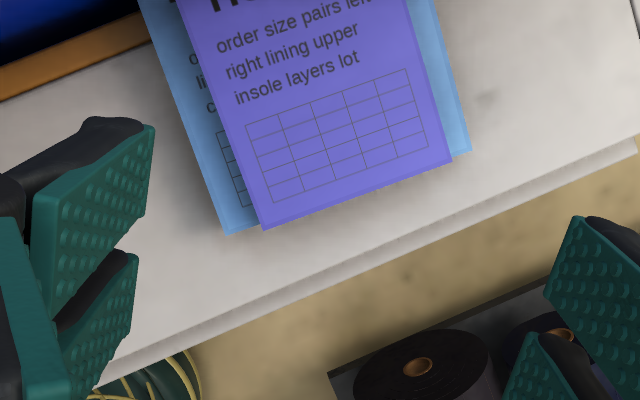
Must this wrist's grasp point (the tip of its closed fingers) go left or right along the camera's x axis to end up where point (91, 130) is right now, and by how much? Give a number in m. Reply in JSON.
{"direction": "left", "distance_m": 0.048}

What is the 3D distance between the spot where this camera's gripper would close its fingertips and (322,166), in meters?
0.152

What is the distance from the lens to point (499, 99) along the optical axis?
1.049ft

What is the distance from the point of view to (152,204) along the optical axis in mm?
307

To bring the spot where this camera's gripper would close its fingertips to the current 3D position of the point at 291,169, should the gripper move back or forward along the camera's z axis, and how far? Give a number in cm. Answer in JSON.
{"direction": "forward", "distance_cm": 14.6}

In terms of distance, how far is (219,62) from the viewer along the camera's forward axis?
26.1cm

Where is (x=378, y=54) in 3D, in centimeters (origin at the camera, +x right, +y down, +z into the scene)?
(2.6, -6.5, 26.9)

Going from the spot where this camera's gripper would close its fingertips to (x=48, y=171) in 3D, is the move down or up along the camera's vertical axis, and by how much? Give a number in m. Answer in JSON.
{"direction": "up", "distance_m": 0.024}

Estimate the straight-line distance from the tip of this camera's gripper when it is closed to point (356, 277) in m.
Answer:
1.573

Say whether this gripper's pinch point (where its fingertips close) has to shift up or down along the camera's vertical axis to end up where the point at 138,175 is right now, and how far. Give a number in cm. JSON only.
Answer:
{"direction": "up", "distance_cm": 2.5}

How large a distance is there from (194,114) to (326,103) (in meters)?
0.062

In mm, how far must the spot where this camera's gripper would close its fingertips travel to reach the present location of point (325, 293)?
1574

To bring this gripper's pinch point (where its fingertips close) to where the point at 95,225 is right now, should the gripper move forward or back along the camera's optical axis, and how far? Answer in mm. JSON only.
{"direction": "back", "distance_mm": 29}

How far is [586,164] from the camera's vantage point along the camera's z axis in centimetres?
35.5

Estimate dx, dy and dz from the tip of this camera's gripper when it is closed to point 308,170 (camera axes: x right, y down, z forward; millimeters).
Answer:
(-10, -33, 147)

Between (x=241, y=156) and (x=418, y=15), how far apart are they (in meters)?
0.107

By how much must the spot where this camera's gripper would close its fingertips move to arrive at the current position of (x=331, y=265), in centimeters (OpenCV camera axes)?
(0.1, 1.6, 19.8)

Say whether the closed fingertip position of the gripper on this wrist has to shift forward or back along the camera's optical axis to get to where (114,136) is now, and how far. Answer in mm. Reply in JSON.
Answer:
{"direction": "back", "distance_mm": 18}

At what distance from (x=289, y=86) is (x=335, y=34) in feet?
0.100

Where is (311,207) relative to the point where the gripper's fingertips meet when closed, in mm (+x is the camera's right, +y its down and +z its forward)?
(-9, -16, 151)
